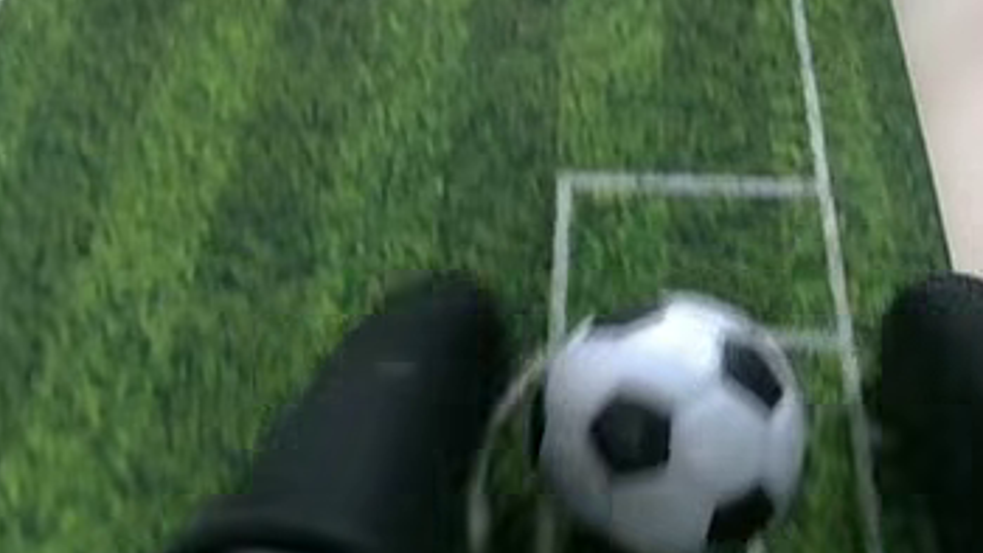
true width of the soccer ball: 2.4 cm
